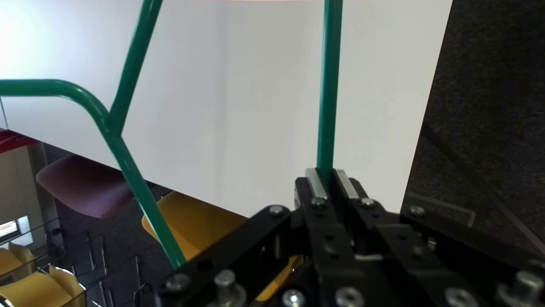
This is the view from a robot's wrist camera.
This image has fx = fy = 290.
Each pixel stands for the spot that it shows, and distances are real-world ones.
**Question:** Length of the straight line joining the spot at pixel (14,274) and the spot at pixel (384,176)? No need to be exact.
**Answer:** 114 in.

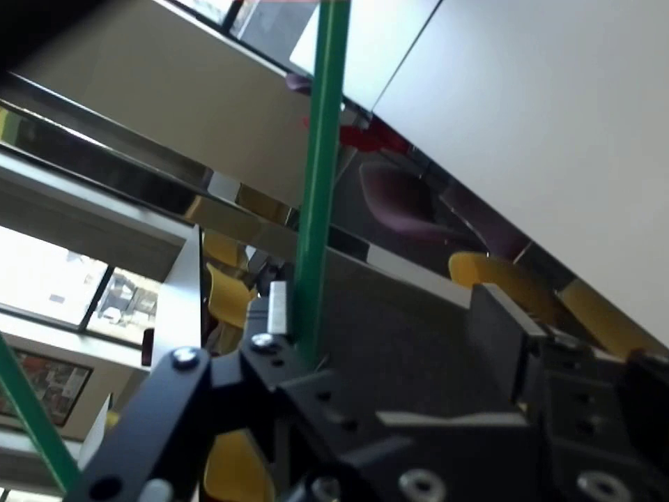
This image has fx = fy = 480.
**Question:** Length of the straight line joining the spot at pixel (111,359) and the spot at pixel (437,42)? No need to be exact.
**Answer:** 157 in.

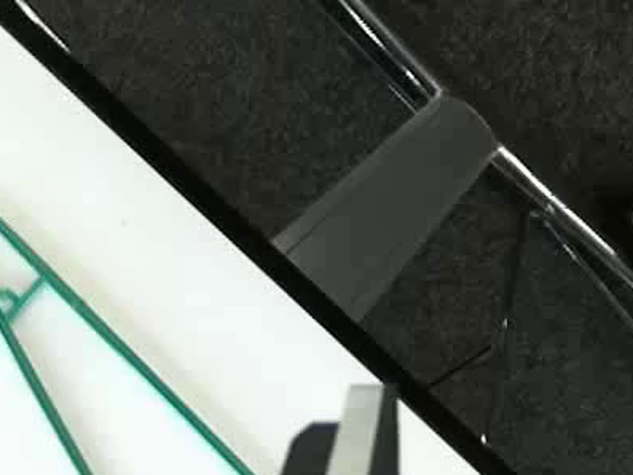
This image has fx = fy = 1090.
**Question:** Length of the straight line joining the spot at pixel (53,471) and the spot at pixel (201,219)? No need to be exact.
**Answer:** 9 in.

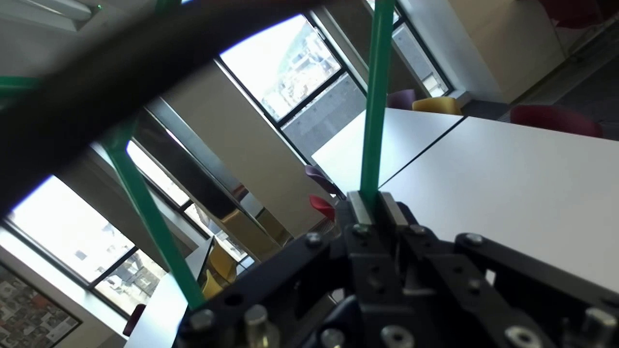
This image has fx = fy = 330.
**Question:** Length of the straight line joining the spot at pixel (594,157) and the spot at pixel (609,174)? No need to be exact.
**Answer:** 4 in.

